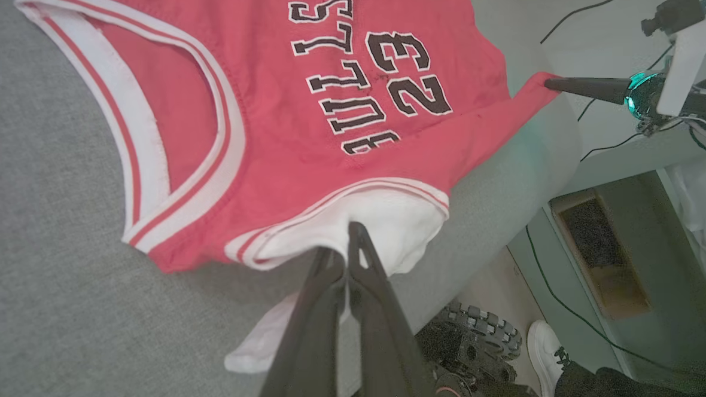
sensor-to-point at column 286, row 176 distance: 193 mm
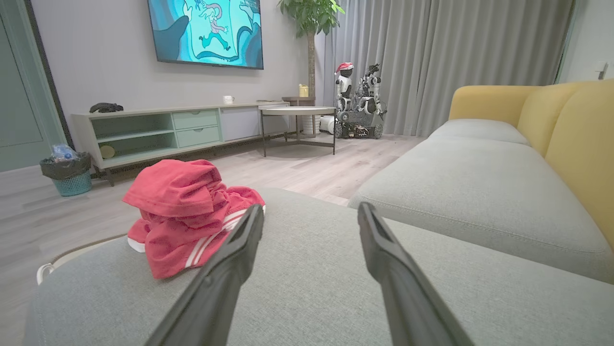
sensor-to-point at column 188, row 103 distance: 2279 mm
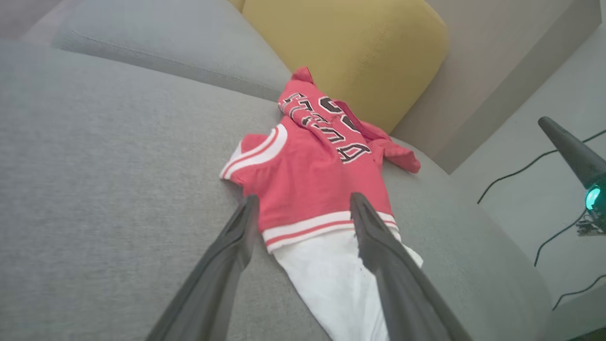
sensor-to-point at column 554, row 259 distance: 667 mm
